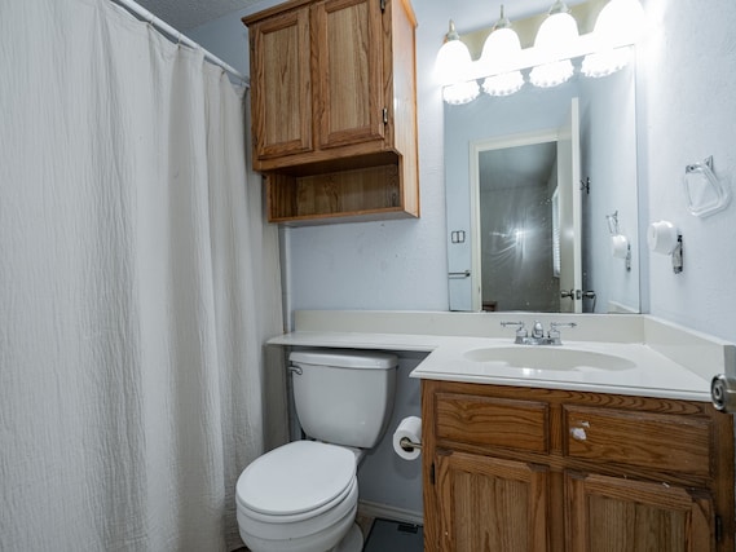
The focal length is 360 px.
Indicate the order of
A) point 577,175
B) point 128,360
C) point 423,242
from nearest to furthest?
1. point 128,360
2. point 577,175
3. point 423,242

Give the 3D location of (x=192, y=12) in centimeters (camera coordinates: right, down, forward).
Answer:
(-94, -141, 189)

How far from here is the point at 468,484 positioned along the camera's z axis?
3.31ft

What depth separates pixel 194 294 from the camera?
1.28 metres

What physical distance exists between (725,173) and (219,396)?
1611 mm

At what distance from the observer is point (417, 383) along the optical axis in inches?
62.6

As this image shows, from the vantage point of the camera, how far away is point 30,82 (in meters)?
0.89

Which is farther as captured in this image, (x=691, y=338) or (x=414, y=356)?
(x=414, y=356)

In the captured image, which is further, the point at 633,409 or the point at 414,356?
the point at 414,356

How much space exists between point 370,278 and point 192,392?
0.87 meters

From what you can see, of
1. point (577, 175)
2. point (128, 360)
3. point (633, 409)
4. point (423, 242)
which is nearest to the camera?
point (633, 409)

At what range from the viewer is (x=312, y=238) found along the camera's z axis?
1.80 metres

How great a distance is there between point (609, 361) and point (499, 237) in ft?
1.91

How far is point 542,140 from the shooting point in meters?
1.40

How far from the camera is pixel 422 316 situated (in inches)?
61.5

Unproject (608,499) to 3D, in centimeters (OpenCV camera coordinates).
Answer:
(59, 55, 88)

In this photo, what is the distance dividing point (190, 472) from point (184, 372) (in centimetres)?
36

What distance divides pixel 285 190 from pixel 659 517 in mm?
1704

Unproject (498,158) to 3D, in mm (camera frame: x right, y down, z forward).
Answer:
(534, -482, 1459)

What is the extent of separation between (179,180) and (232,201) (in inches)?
9.0

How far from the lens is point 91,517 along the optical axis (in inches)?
39.2

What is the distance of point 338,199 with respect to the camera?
1.71m

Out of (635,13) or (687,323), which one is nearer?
(687,323)
